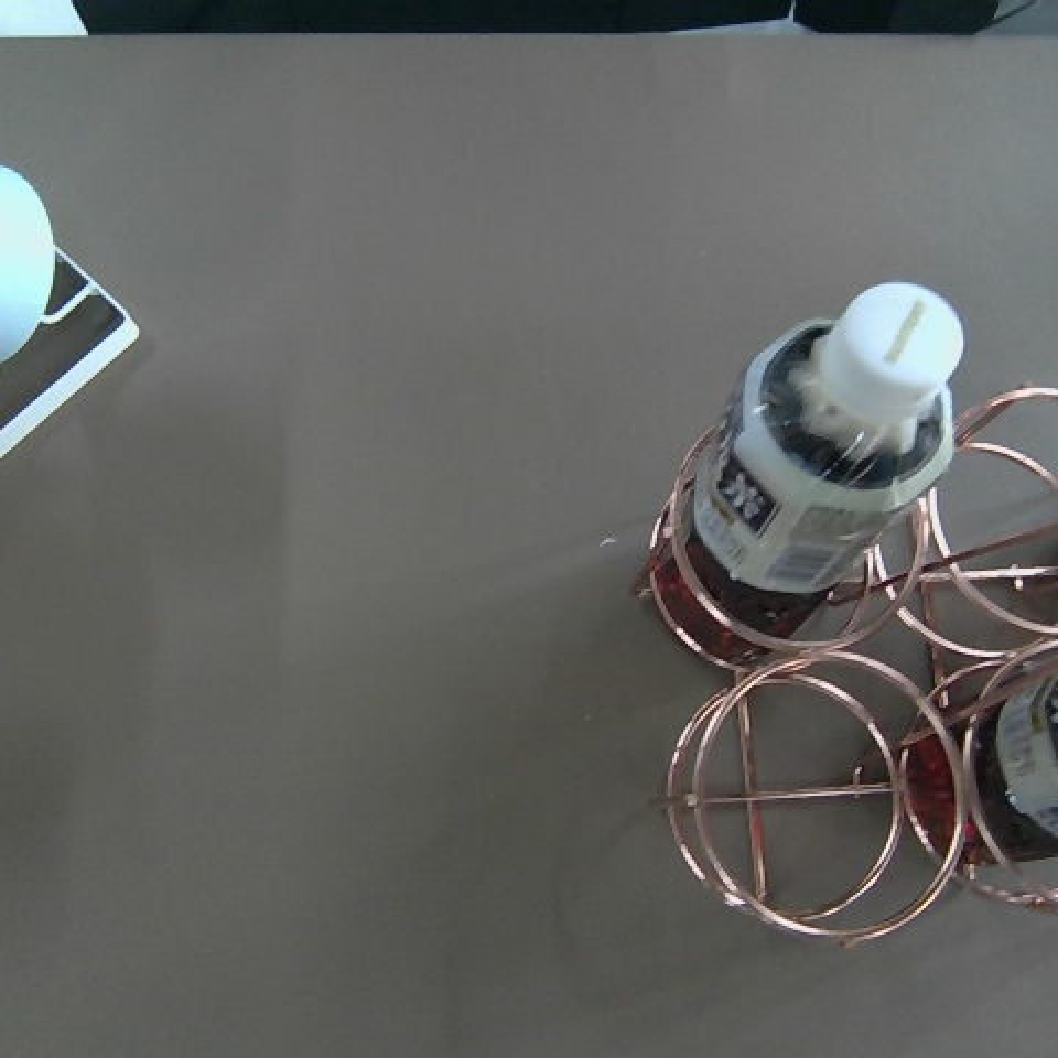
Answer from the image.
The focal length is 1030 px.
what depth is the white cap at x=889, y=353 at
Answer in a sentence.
Measured from the camera, the white cap at x=889, y=353 is 0.245 m away.
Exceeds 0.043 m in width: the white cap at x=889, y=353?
nope
